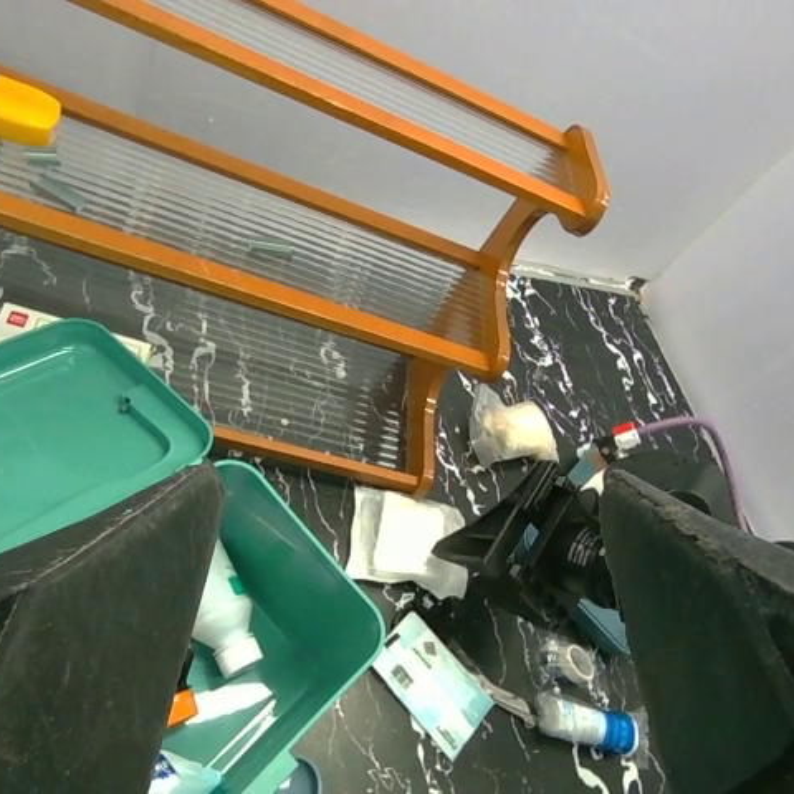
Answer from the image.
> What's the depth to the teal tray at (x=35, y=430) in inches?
16.4 inches
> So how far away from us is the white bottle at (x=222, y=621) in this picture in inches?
17.1 inches
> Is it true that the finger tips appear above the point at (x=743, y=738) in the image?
yes
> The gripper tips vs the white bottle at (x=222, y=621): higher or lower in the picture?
higher
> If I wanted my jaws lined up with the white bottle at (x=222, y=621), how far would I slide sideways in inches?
left 5.0 inches
